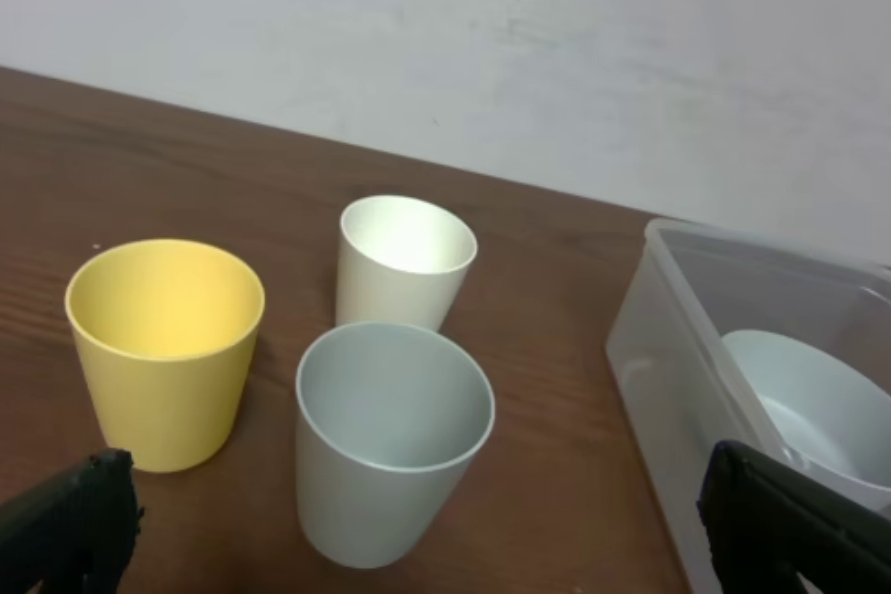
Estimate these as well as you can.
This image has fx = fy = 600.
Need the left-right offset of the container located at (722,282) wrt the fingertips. Estimate: 204 mm to the right.
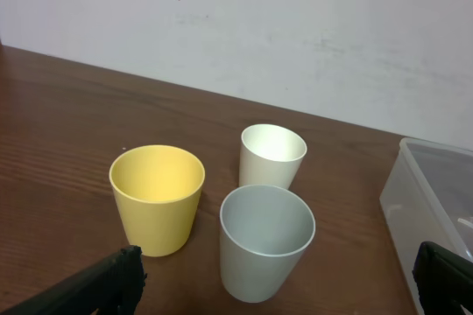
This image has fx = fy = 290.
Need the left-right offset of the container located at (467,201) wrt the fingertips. Estimate: 281 mm to the right.
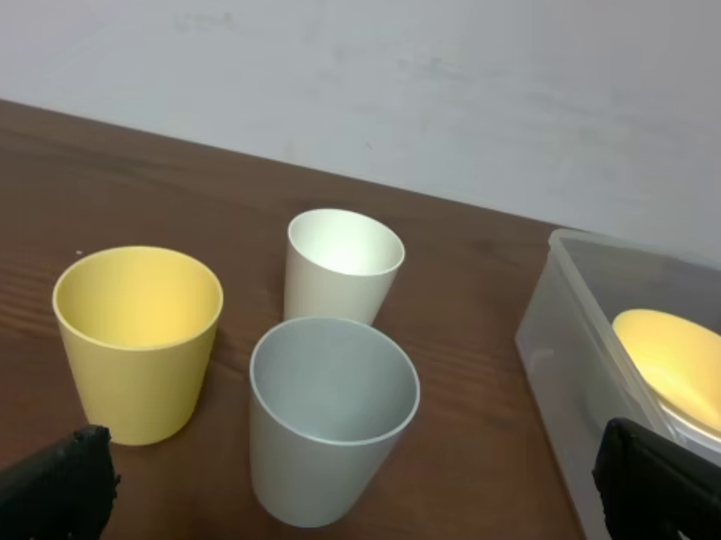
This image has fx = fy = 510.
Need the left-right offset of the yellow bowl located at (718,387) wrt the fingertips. Estimate: 262 mm to the right.
